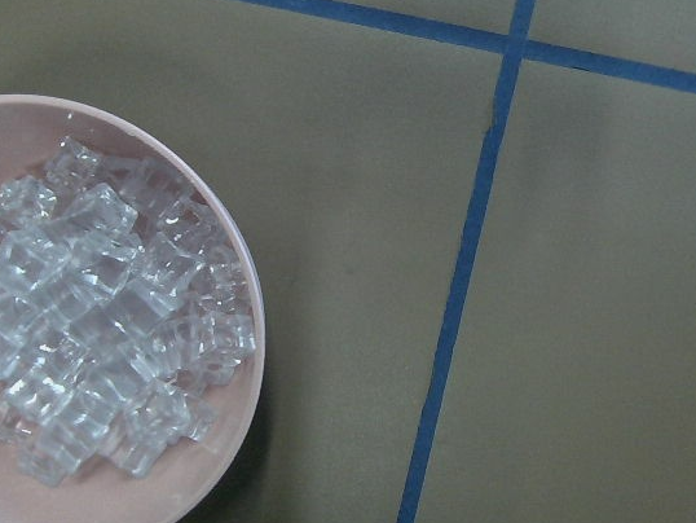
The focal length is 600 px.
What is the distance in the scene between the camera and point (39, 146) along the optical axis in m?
0.293

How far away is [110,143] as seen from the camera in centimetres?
28.5

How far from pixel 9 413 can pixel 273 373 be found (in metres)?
0.137

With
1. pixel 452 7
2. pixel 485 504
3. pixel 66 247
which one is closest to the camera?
pixel 66 247

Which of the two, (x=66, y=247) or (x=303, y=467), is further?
(x=303, y=467)

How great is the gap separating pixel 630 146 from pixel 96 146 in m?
0.278

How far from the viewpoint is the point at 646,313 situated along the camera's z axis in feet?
1.090

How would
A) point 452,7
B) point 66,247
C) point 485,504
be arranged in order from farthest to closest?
point 485,504 → point 452,7 → point 66,247

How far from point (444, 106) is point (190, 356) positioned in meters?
0.188

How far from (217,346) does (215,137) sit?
119 millimetres

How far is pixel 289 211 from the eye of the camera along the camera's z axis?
0.339 meters

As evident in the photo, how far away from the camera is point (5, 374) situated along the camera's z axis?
0.297 metres

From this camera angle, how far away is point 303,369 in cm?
34.9

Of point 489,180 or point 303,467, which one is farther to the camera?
point 303,467

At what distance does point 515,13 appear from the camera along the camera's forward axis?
0.319 m

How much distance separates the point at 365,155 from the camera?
333 millimetres

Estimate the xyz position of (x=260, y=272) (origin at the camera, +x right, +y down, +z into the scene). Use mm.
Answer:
(-50, 6, 344)

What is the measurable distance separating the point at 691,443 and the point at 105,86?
391 mm

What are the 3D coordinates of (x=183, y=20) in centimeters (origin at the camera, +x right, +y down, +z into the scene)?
(-9.1, -13.3, 33.2)

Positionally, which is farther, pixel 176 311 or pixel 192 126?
pixel 192 126

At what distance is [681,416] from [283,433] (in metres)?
0.230

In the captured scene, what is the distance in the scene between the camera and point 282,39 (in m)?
0.330

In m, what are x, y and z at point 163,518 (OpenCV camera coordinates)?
(-0.081, 0.112, 0.264)
